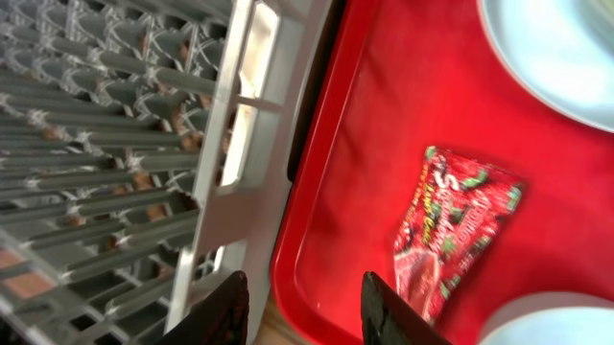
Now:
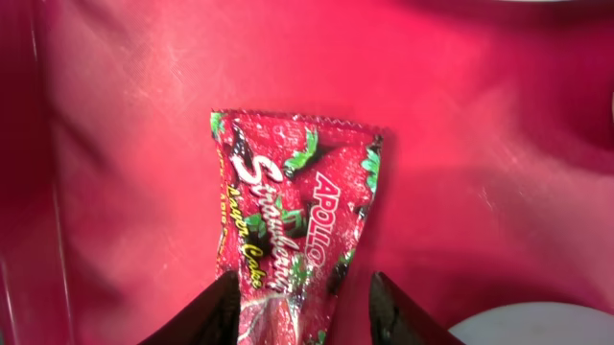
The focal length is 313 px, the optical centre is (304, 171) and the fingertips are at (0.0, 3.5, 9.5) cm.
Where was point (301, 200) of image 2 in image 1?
[464, 204]
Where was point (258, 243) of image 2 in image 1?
[432, 219]
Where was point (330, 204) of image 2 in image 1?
[481, 210]
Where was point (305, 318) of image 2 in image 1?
[445, 270]
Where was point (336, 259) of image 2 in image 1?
[474, 241]
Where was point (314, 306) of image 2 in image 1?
[452, 264]
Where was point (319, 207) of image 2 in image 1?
[474, 210]
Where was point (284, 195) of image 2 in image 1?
[455, 198]
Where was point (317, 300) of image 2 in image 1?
[455, 261]
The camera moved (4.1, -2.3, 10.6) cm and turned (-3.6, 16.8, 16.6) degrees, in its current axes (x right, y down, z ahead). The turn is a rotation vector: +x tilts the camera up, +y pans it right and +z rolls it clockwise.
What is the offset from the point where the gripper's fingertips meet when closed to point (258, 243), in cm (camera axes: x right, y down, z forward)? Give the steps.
Match in image 1: (432, 219)
Lens distortion: small
Corrected for the turn = (432, 219) rotated by (3.6, -16.8, -16.6) degrees = (339, 174)
Shift in x = 339 - 258 = 81 px
Pixels from centre = 339 - 304 = 35 px
Depth = (focal length · move right - pixels from centre · move ahead) / shift = (313 · 4.1 - 35 · 10.6) / 81 = (1283.3 - 371) / 81 = 912.3 / 81 = 11.3 cm
Right of the camera = (x - centre x) · depth / focal length = (258 - 304) · 11.3 / 313 = -1.7 cm
Down from the camera = (y - centre y) · depth / focal length = (243 - 171) · 11.3 / 313 = 2.6 cm
Offset = (right, down, depth) - fingertips = (-1.7, 2.6, 11.3) - (0.0, 3.5, 9.5) = (-1.7, -0.9, 1.8) cm
Would closing now pinch that exact spot? no
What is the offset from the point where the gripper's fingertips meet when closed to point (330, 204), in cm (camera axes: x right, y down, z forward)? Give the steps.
Match in image 1: (481, 210)
Lens distortion: small
Corrected for the turn = (481, 210) rotated by (3.6, -16.8, -16.6) degrees = (376, 153)
Shift in y = 153 - 204 = -51 px
Pixels from centre = 153 - 171 = -18 px
Depth = (focal length · move down - pixels from centre · move ahead) / shift = (313 · (-2.3) - (-18) · 10.6) / (-51) = (-719.9 - (-190.8)) / (-51) = -529.1 / (-51) = 10.4 cm
Right of the camera = (x - centre x) · depth / focal length = (330 - 304) · 10.4 / 313 = 0.9 cm
Down from the camera = (y - centre y) · depth / focal length = (204 - 171) · 10.4 / 313 = 1.1 cm
Offset = (right, down, depth) - fingertips = (0.9, 1.1, 10.4) - (0.0, 3.5, 9.5) = (0.9, -2.4, 0.9) cm
Would closing now pinch that exact spot? no
